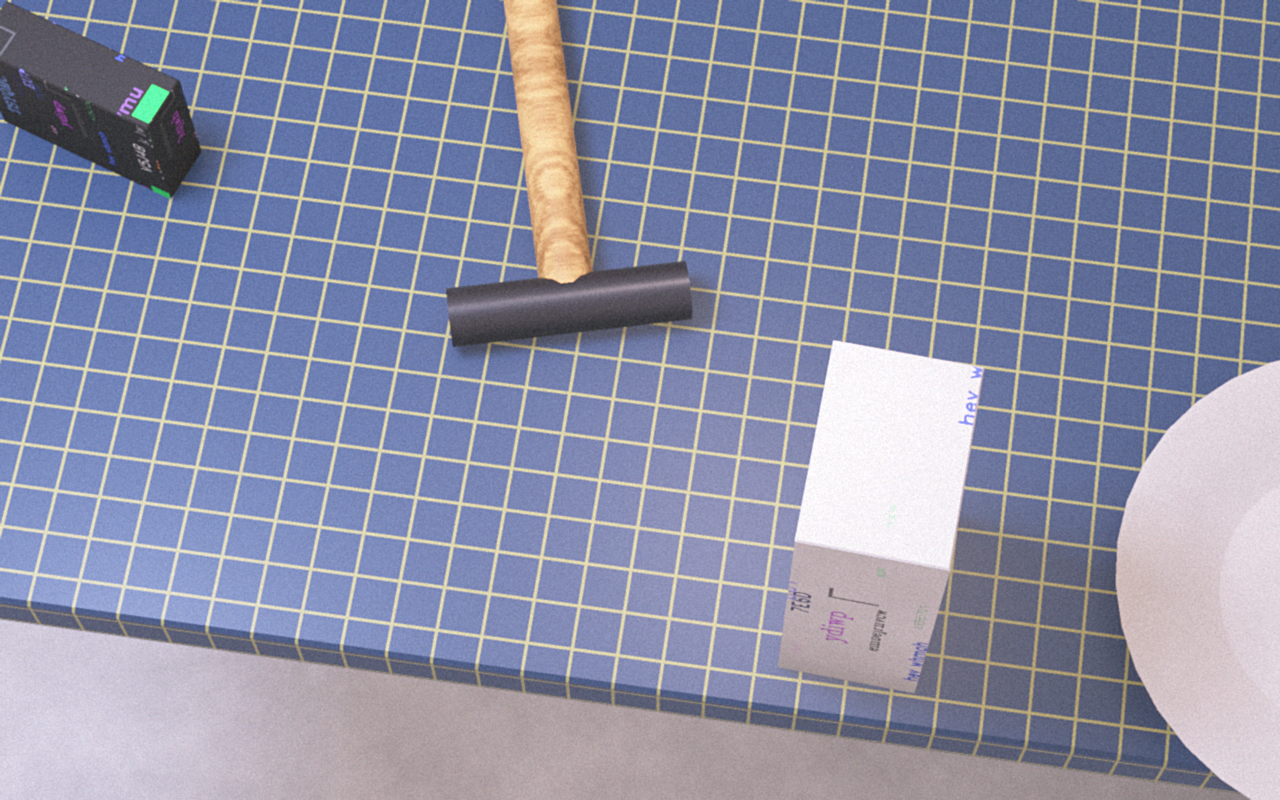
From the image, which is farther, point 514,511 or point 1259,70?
point 1259,70

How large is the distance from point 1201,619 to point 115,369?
1.644ft

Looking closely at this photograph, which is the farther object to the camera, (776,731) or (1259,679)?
(776,731)

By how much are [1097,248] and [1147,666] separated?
21.1 cm

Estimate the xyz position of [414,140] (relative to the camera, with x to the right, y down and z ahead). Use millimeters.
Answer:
(-107, -123, 1325)

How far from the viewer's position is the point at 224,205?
4.304 ft

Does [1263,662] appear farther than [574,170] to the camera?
No

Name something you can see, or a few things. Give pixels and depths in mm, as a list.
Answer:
- box (94,102): 1255 mm

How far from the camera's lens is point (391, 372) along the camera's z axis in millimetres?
1278

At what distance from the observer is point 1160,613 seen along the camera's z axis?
121.5cm

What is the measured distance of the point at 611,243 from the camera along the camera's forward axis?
1.30 meters

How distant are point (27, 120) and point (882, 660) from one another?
18.78 inches

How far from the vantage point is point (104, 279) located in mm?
1297

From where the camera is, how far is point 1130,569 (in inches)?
47.92

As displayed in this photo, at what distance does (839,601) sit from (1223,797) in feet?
2.81

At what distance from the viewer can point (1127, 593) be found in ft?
3.98

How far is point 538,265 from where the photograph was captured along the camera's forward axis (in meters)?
1.28

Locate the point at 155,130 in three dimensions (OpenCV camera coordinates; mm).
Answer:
(-218, -121, 1259)
